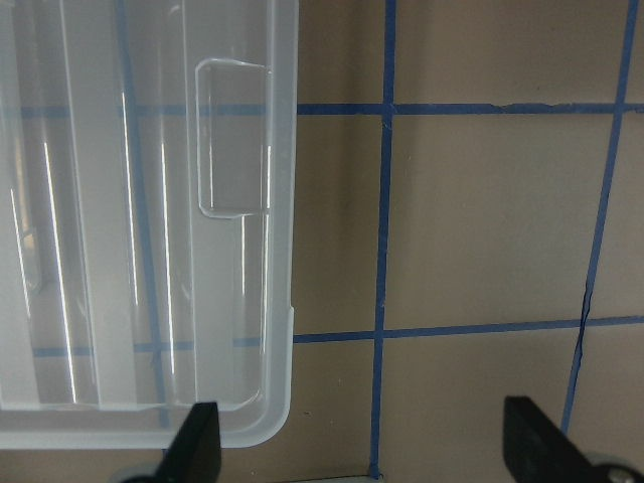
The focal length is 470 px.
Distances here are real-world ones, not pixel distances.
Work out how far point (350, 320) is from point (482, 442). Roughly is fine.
24 cm.
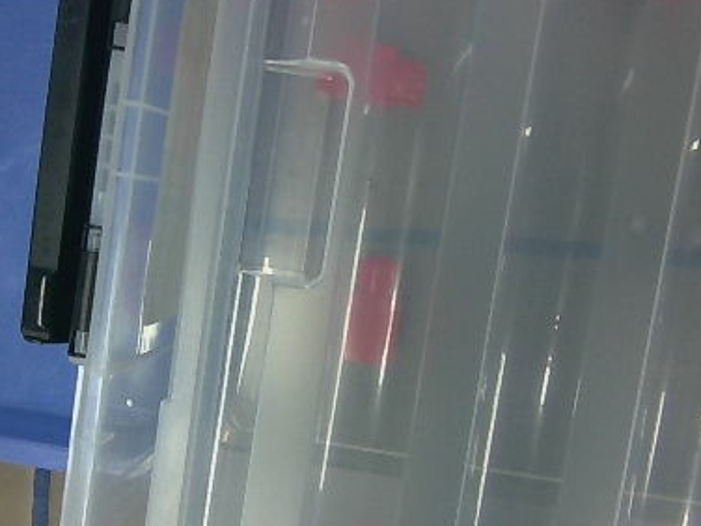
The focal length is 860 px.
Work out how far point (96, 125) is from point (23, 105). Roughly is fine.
17 cm.
